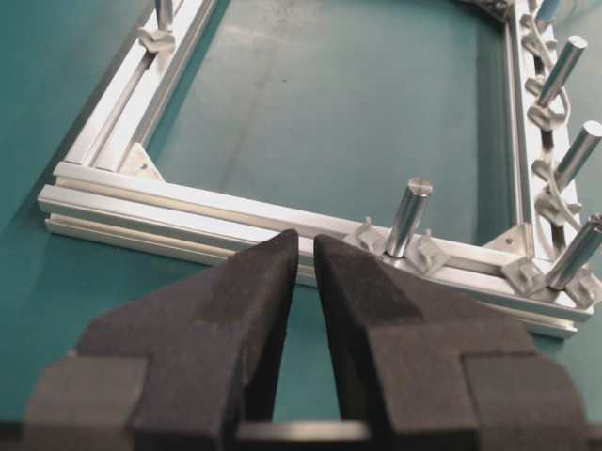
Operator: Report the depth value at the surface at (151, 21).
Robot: ~42.9 cm
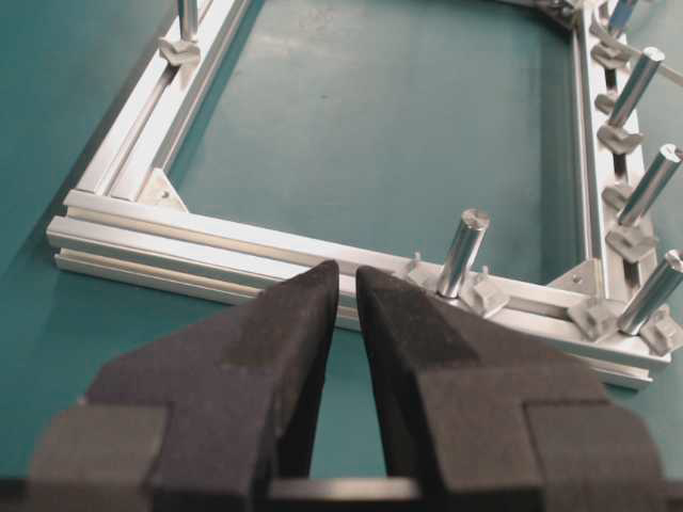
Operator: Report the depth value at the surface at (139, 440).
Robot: ~7.0 cm
